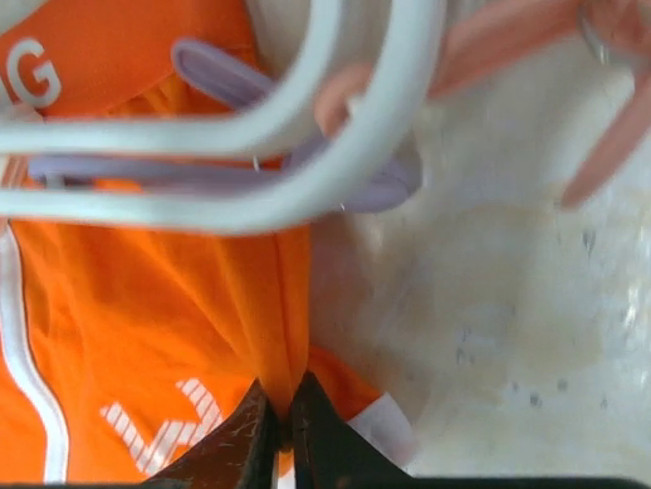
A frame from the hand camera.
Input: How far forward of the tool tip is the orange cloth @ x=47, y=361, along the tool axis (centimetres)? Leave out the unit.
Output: 2.5
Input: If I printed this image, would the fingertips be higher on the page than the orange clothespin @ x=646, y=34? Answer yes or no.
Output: no
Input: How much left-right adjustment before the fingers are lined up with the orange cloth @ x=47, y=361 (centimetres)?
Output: left: 8.4
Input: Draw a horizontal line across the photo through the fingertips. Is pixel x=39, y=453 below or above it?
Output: below
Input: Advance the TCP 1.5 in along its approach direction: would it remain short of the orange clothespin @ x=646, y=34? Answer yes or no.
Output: no
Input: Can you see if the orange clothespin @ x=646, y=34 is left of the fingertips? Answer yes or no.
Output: no
